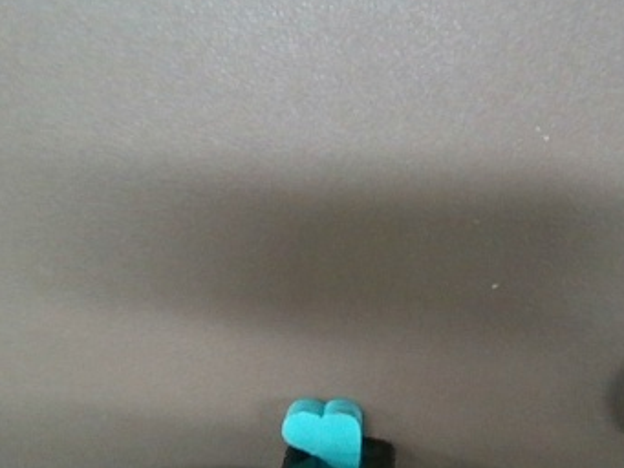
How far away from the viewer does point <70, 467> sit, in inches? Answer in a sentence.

The estimated depth of point <70, 467> from the camera is 6.6 inches.

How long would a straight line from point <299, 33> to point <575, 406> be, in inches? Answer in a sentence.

The segment joining point <299, 33> and point <575, 406> has a length of 4.0 inches.

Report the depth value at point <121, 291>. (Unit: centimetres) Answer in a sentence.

In this image, the depth of point <121, 291> is roughly 15.7 centimetres.

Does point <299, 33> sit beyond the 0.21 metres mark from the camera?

no

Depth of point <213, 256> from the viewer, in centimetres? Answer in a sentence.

The camera sees point <213, 256> at a depth of 15.4 centimetres.

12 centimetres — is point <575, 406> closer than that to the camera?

no

